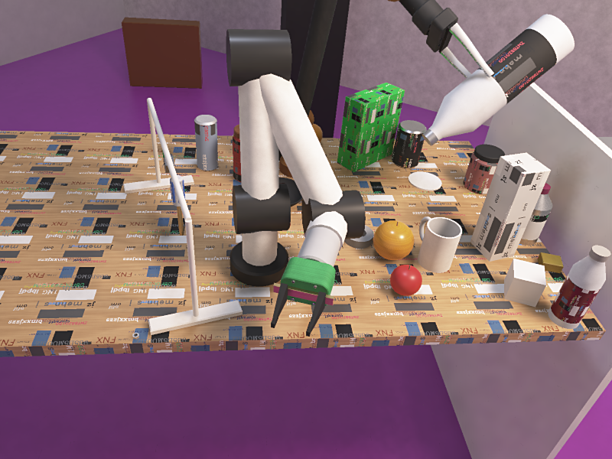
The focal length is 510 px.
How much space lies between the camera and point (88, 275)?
0.965 m

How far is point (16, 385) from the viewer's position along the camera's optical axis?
67.76 inches

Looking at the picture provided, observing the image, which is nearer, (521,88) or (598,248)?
(598,248)

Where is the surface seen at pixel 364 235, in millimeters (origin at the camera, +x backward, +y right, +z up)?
(-1117, 129, -13)

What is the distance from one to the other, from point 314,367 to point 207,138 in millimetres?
1008

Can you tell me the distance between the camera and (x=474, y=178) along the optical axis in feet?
4.193

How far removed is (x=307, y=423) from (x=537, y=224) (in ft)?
3.318

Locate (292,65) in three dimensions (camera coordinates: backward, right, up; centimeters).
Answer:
(-266.7, -7.0, 86.2)

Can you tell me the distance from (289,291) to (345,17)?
2.130 metres

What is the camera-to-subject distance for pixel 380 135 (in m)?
1.338

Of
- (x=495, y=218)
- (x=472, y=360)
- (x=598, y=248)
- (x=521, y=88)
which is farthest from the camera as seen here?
(x=472, y=360)

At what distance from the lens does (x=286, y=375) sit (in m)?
1.833

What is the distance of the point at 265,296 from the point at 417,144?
62.9cm

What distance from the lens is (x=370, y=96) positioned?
4.146ft

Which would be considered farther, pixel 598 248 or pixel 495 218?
pixel 495 218

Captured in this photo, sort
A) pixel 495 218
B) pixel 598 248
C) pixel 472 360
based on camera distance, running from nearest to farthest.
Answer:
pixel 598 248 → pixel 495 218 → pixel 472 360

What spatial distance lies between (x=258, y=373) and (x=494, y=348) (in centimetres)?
82.0

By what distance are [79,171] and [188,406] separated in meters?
0.886

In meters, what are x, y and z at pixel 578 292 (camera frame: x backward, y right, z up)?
(-0.900, 0.483, -0.112)

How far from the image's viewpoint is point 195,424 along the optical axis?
1659 mm

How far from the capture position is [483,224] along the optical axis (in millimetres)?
1085

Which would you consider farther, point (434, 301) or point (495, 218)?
point (495, 218)

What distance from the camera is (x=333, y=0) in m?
1.029
